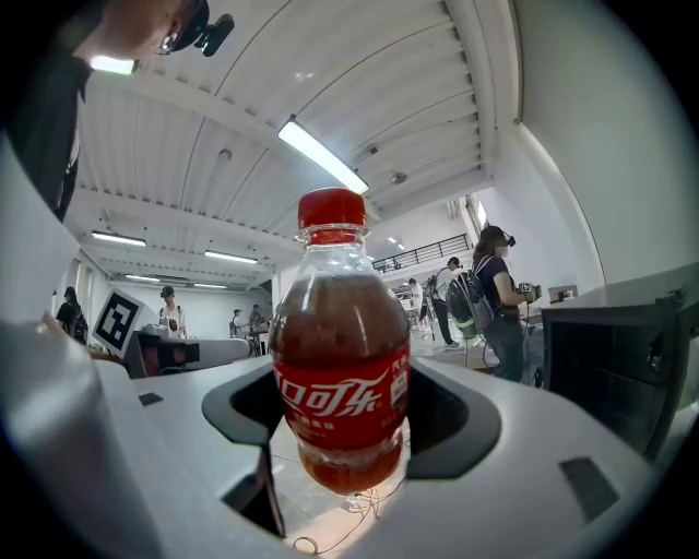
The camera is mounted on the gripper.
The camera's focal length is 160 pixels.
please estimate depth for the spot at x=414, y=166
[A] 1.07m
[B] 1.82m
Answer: [B]
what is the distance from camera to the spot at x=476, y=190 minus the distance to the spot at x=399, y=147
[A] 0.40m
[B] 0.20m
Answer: [A]
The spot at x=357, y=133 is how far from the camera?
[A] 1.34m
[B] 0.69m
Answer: [A]
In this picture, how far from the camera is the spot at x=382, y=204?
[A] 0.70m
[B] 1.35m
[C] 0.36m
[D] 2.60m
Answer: [D]
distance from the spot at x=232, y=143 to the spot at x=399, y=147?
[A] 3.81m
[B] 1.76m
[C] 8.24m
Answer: [B]
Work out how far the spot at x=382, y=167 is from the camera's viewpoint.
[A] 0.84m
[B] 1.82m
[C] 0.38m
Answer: [B]
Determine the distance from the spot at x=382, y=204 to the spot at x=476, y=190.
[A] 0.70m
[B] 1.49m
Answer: [B]
